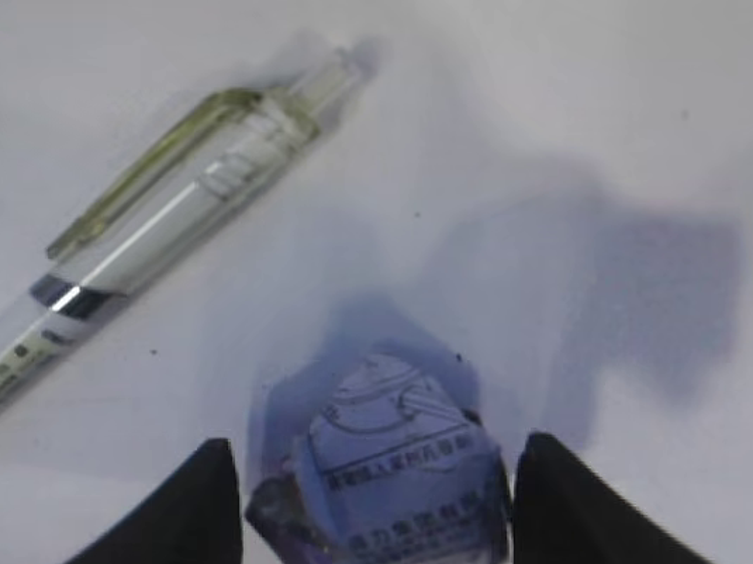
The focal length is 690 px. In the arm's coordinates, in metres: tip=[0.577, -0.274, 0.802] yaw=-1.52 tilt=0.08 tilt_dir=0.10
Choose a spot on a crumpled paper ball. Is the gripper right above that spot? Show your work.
Crumpled paper ball: pixel (400, 512)
Going straight down, the gripper lands at: (373, 456)
Error right in the picture: about 0.004 m
Error up in the picture: about -0.002 m
Picture right, in the arm's axes = (cos(yaw), sin(yaw)) = (cos(-1.52), sin(-1.52)) = (0.051, -0.999)
Picture up, in the arm's axes = (-sin(yaw), cos(yaw)) = (0.999, 0.051)
Move = error right * picture right + error up * picture up = 0.004 * (0.051, -0.999) + (-0.002) * (0.999, 0.051) = (-0.002, -0.004) m
New position = tip + move = (0.577, -0.274) + (-0.002, -0.004) = (0.575, -0.278) m
Length of the move = sqrt((-0.002)^2 + (-0.004)^2) = 0.004 m
Lined up (within 0.02 m)? 0.004 < 0.02, so yes
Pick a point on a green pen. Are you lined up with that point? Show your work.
Green pen: pixel (140, 246)
Going straight down, the gripper lands at: (373, 456)
Error right in the picture: about -0.037 m
Error up in the picture: about 0.037 m
Picture right, in the arm's axes = (cos(yaw), sin(yaw)) = (cos(-1.52), sin(-1.52)) = (0.051, -0.999)
Picture up, in the arm's axes = (-sin(yaw), cos(yaw)) = (0.999, 0.051)
Move = error right * picture right + error up * picture up = -0.037 * (0.051, -0.999) + 0.037 * (0.999, 0.051) = (0.035, 0.039) m
New position = tip + move = (0.577, -0.274) + (0.035, 0.039) = (0.612, -0.235) m
Length of the move = sqrt(0.035^2 + 0.039^2) = 0.052 m
Lined up (within 0.02 m)? 0.052 >= 0.02, so no
